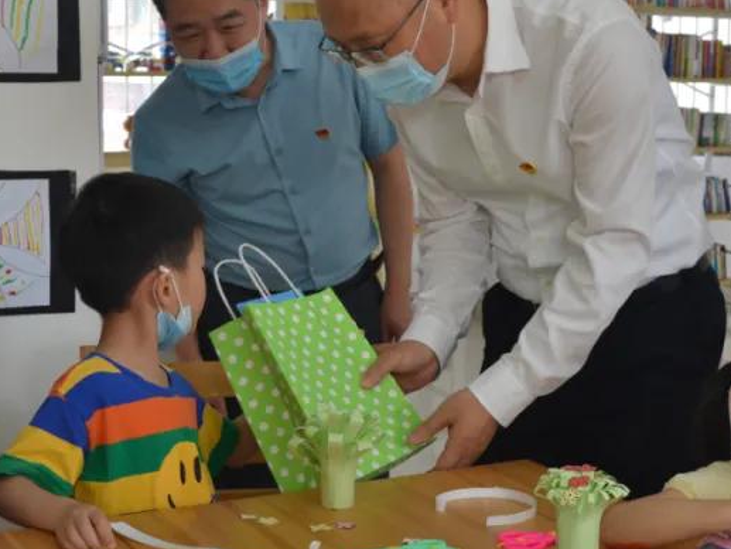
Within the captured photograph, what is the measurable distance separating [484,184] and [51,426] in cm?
76

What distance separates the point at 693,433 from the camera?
6.72ft

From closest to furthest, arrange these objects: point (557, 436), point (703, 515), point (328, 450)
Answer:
point (703, 515) → point (328, 450) → point (557, 436)

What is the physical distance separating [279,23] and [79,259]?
91cm

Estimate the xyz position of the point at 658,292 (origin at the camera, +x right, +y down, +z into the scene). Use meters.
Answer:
(0.45, 0.03, 2.15)

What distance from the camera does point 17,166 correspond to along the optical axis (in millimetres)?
2973

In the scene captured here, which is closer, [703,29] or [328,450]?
[328,450]

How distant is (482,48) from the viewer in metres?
2.10

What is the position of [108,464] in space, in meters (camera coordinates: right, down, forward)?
(-0.36, 0.27, 2.02)

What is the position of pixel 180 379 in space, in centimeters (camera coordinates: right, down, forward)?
(-28, 16, 217)

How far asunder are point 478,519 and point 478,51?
0.70 m

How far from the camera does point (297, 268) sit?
278cm

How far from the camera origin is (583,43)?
205 cm

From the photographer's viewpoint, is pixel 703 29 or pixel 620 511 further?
pixel 703 29

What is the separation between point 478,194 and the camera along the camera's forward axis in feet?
7.51

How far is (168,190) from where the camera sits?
218 cm

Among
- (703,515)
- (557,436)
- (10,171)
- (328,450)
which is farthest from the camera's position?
(10,171)

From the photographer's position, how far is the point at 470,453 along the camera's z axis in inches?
80.8

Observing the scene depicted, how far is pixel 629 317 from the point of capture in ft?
7.08

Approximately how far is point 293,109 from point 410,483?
977mm

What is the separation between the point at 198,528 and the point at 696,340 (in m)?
0.85

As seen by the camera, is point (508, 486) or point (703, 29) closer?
point (508, 486)

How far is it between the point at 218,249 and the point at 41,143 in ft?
1.56
